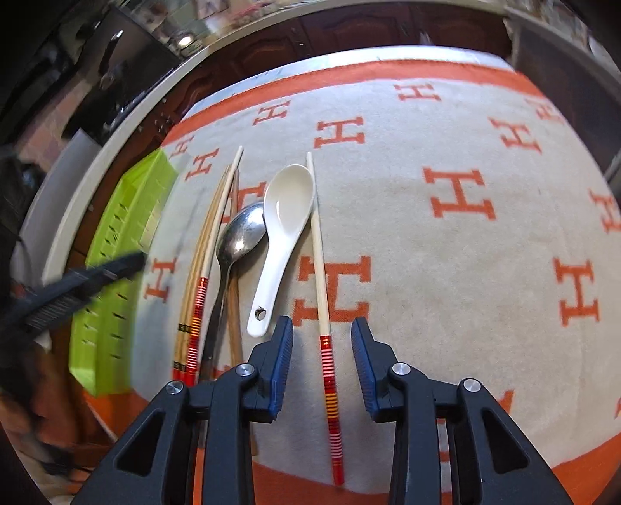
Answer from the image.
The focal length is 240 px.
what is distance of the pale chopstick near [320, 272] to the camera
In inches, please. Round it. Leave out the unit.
6
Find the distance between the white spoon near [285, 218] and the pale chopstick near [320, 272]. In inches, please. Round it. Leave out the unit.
2
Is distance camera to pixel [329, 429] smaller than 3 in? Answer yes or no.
No
